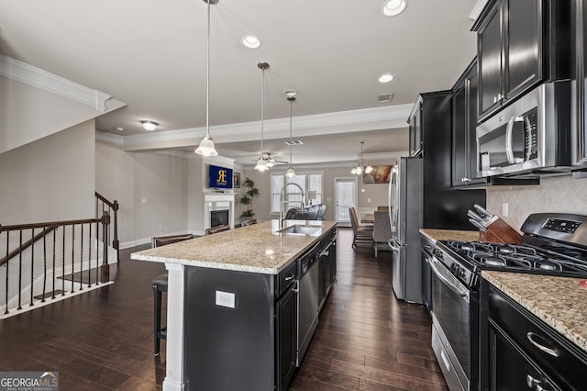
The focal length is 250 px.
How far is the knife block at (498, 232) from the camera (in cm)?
192.0
